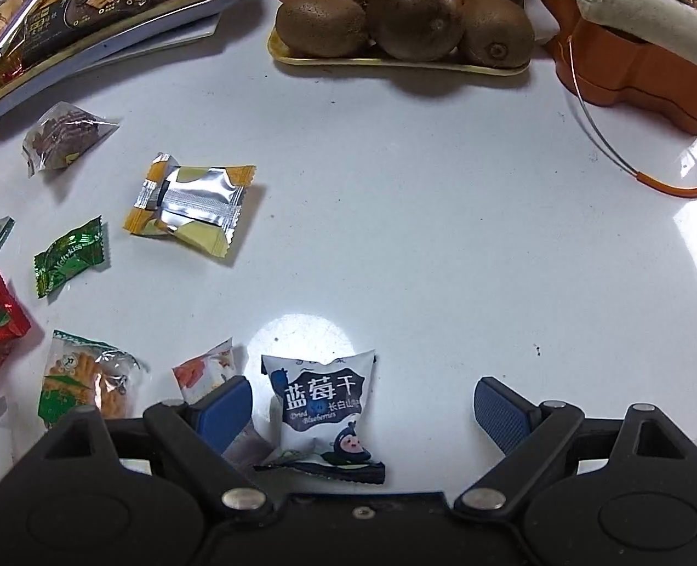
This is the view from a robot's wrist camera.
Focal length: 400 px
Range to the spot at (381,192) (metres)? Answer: Roughly 0.223 metres.
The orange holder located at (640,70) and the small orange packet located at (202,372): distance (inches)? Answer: Roughly 13.4 inches.
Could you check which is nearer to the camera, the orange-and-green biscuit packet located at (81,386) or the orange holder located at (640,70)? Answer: The orange-and-green biscuit packet.
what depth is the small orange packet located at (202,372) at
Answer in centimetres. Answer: Roughly 17.7 centimetres.
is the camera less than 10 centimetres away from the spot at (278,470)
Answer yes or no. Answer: No.
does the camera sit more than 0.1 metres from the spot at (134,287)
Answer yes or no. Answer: Yes.
